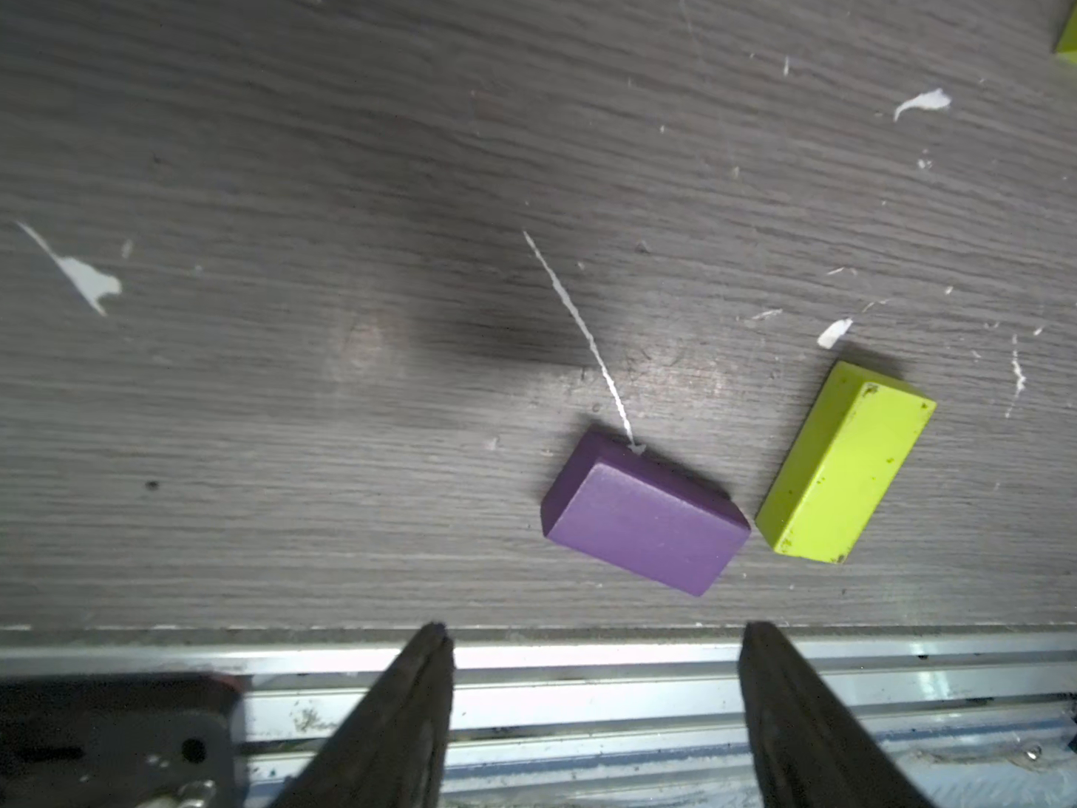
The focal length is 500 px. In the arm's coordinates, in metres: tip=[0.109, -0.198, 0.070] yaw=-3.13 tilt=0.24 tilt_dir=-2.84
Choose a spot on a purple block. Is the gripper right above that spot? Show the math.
Purple block: at (621, 509)
Spot straight below the gripper: (543, 470)
Gap right in the picture ≈ 0.021 m
Gap up in the picture ≈ -0.005 m
Picture right, in the arm's axes = (cos(yaw), sin(yaw)) = (cos(-3.13), sin(-3.13)) = (-1.000, -0.012)
Picture up, in the arm's axes = (-sin(yaw), cos(yaw)) = (0.012, -1.000)
Move = gap right · picture right + gap up · picture up = 0.021 · (-1.000, -0.012) + (-0.005) · (0.012, -1.000) = (-0.021, 0.005) m
Target = tip + move = (0.109, -0.198) + (-0.021, 0.005) = (0.088, -0.193) m
Distance to move = √((-0.021)² + 0.005²) = 0.022 m
Lined up (within 0.02 m)? 0.022 ≥ 0.02, so no
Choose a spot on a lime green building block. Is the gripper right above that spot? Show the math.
Lime green building block: at (867, 420)
Spot straight below the gripper: (543, 470)
Gap right in the picture ≈ 0.096 m
Gap up in the picture ≈ 0.014 m
Picture right, in the arm's axes = (cos(yaw), sin(yaw)) = (cos(-3.13), sin(-3.13)) = (-1.000, -0.012)
Picture up, in the arm's axes = (-sin(yaw), cos(yaw)) = (0.012, -1.000)
Move = gap right · picture right + gap up · picture up = 0.096 · (-1.000, -0.012) + 0.014 · (0.012, -1.000) = (-0.096, -0.015) m
Target = tip + move = (0.109, -0.198) + (-0.096, -0.015) = (0.013, -0.213) m
Distance to move = √((-0.096)² + (-0.015)²) = 0.097 m
Lined up (within 0.02 m)? 0.097 ≥ 0.02, so no
